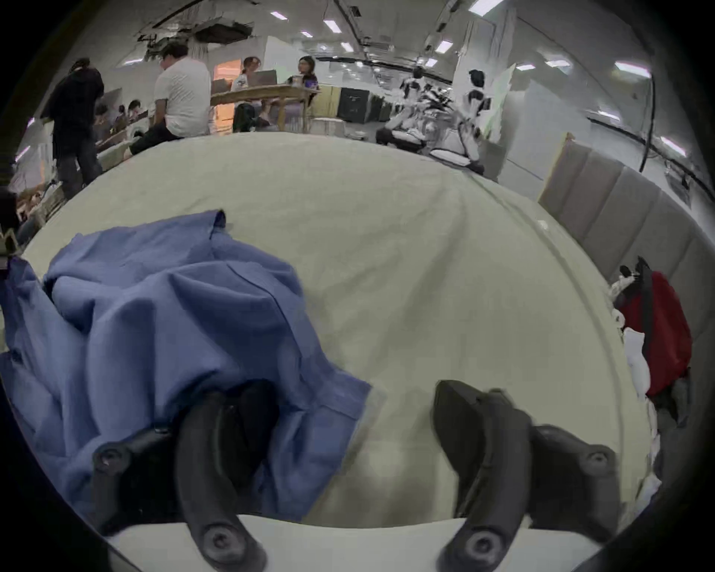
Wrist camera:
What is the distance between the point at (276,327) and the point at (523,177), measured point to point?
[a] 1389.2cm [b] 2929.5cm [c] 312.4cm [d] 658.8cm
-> [c] 312.4cm
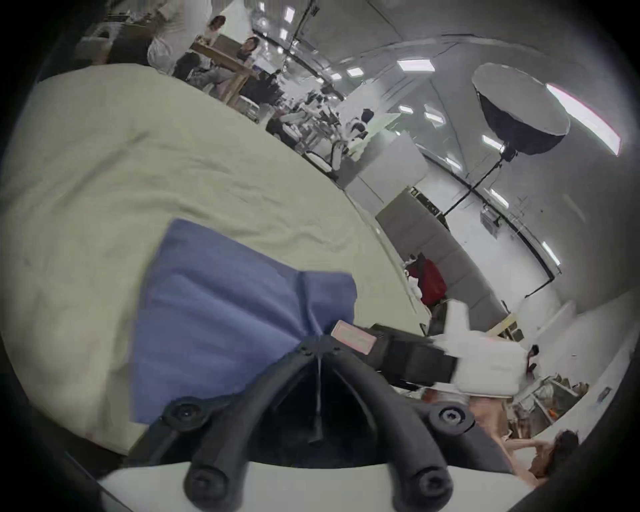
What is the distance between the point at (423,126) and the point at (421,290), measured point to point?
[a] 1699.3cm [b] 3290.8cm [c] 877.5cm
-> [c] 877.5cm
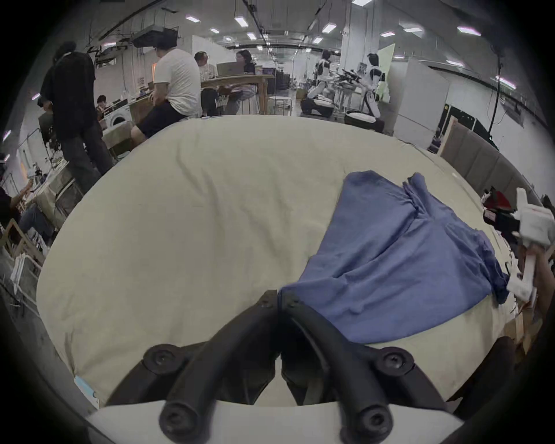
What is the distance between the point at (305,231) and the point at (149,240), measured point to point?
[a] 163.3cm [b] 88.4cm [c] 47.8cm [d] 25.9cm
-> [d] 25.9cm
